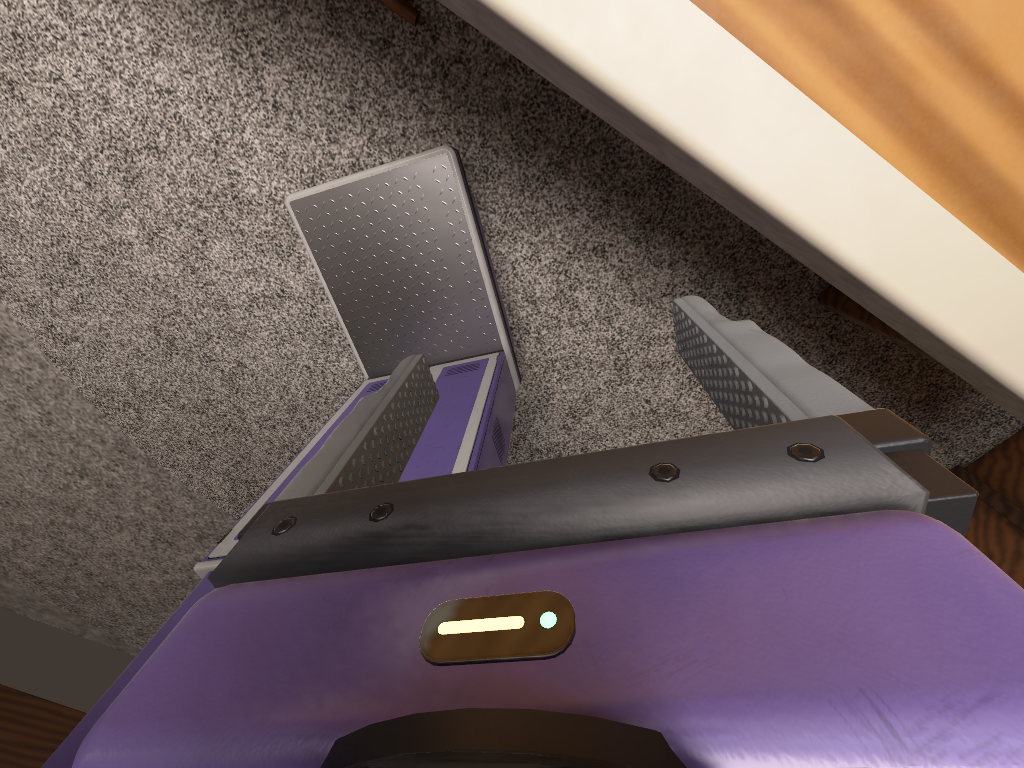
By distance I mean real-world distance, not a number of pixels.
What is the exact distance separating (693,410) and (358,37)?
1.602 meters

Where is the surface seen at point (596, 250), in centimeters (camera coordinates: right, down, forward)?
(27.5, -43.5, 132.9)

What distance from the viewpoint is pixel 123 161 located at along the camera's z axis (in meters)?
1.323

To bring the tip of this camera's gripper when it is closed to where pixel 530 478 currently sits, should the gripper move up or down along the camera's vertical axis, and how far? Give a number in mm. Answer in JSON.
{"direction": "down", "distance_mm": 31}

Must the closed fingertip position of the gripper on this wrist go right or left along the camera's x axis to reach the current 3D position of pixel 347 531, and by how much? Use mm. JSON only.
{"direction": "left", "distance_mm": 45}

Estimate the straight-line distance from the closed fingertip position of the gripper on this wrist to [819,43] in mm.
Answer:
400

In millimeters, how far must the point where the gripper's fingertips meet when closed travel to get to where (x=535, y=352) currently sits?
1332

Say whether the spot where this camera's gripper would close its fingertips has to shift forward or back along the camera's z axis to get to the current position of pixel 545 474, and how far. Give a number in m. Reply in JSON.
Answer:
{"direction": "back", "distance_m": 0.112}

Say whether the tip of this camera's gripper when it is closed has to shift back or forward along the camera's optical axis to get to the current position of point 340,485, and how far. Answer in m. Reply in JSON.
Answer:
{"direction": "back", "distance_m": 0.072}

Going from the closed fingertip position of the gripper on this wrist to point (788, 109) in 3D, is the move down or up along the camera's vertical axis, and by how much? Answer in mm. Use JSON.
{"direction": "up", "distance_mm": 233}

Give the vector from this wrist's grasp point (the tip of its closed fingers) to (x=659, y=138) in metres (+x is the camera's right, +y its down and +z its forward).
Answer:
(0.131, -0.230, 0.221)

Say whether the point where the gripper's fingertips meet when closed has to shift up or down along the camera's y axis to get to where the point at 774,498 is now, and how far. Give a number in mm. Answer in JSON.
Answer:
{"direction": "down", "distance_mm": 30}

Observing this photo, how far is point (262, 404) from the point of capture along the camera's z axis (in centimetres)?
172.1

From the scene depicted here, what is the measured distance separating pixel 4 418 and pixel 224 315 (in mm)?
1356

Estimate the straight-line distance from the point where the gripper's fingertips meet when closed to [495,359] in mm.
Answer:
1043

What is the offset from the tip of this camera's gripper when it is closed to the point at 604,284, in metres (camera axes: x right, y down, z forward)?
(0.296, -0.321, 1.192)

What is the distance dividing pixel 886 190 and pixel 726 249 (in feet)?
3.256

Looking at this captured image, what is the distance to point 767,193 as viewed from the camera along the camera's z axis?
39.9 cm

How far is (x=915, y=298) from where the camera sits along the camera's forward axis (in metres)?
0.431

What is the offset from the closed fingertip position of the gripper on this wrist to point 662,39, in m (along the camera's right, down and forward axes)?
(0.114, -0.283, 0.167)
